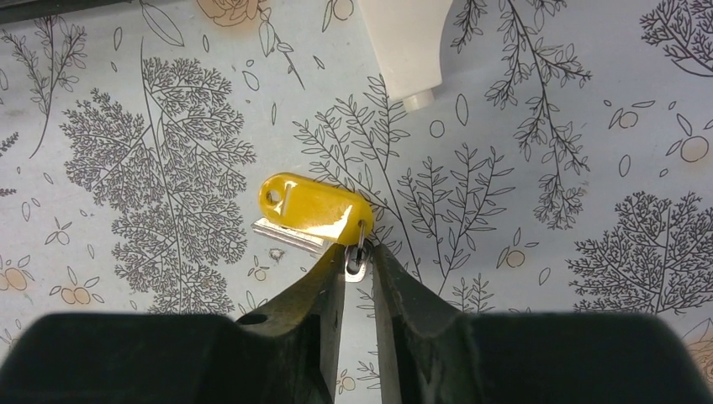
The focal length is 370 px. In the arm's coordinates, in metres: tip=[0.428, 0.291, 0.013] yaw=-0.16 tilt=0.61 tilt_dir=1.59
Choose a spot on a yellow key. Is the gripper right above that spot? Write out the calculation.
Yellow key: pixel (308, 206)
Going straight down, the gripper lands at: (358, 249)
Offset right in the picture: about -0.021 m
Offset up in the picture: about 0.018 m
Picture right, in the arm's axes = (cos(yaw), sin(yaw)) = (cos(-0.16), sin(-0.16)) = (0.987, -0.159)
Picture up, in the arm's axes = (-sin(yaw), cos(yaw)) = (0.159, 0.987)
Move = offset right * picture right + offset up * picture up = -0.021 * (0.987, -0.159) + 0.018 * (0.159, 0.987) = (-0.018, 0.021) m
Goal = tip + move = (0.428, 0.291) + (-0.018, 0.021) = (0.410, 0.312) m
Distance to move = sqrt((-0.018)^2 + 0.021^2) = 0.028 m
Lined up (within 0.02 m)? 0.028 >= 0.02, so no
